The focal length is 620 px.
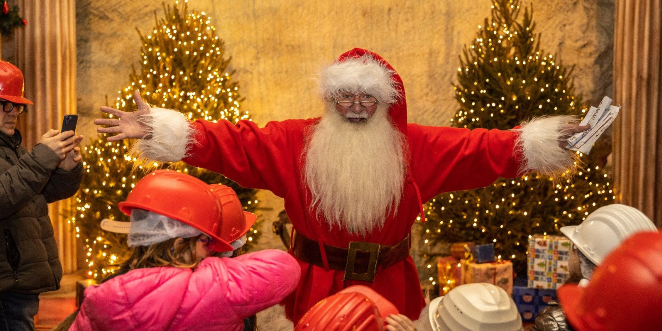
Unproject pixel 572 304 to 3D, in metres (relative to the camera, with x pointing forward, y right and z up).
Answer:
(1.35, 0.53, -0.30)

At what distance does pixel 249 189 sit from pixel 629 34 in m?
3.61

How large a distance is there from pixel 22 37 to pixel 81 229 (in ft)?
6.88

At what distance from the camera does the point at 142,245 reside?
1956mm

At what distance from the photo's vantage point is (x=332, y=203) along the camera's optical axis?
118 inches

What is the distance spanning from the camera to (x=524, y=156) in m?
2.97

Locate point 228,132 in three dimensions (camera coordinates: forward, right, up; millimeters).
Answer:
(3006, -498, 160)

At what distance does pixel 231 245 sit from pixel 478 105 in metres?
3.16

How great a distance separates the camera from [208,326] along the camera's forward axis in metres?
1.80

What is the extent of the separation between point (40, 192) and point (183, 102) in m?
1.95

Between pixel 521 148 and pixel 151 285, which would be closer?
pixel 151 285

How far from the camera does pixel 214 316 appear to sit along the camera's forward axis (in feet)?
5.88

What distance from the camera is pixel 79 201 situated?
16.4 feet

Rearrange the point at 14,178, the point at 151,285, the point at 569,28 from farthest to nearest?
the point at 569,28 → the point at 14,178 → the point at 151,285

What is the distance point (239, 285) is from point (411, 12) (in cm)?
485

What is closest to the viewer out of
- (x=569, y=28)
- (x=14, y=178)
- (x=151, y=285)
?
(x=151, y=285)

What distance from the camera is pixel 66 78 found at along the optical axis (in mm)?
6020

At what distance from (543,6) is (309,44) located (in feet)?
7.60

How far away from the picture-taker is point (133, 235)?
1.96 metres

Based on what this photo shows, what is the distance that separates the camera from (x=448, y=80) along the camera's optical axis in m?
6.18

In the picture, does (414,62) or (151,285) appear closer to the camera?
(151,285)

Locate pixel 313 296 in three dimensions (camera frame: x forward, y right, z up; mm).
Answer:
(2947, -83, -623)

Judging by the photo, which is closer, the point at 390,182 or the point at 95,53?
the point at 390,182
